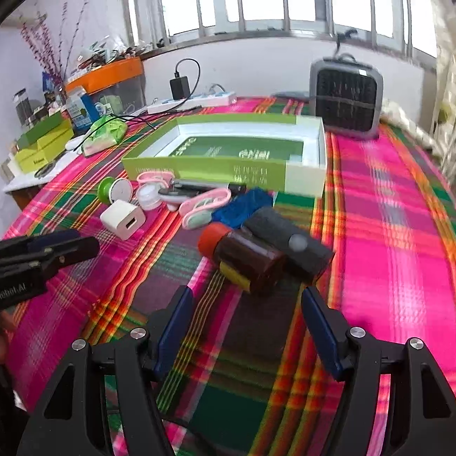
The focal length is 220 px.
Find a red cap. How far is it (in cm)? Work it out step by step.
Pixel: (216, 230)
Edge pixels: (201, 253), (222, 223)
Size in pixels = sqrt((222 - 201)**2 + (253 - 223)**2) = 37 px
Real size ~ 2.5 cm
Distance from the camera = focal length * real size / size in pixels = 220 * 2.5 / 37 = 14.9 cm
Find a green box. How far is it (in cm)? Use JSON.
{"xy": [279, 152], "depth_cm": 26.1}
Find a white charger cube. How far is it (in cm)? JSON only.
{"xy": [123, 217], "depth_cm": 17.3}
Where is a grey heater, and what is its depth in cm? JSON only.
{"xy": [345, 87], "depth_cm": 23.6}
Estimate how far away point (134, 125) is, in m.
0.455
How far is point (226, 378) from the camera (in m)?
0.103
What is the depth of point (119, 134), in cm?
37.3
